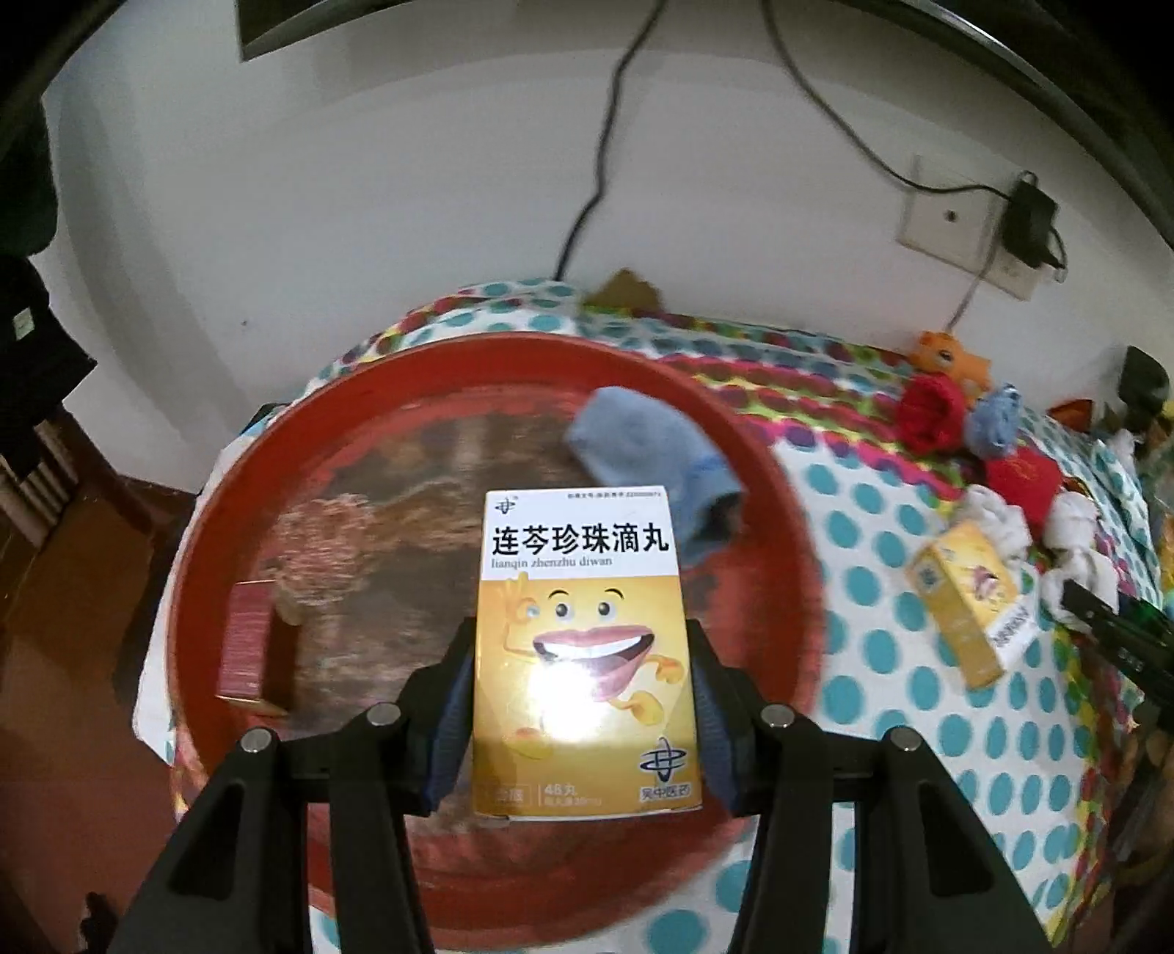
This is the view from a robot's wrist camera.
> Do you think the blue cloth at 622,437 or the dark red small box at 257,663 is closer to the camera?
The dark red small box.
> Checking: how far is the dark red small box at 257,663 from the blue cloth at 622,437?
About 0.205 meters.
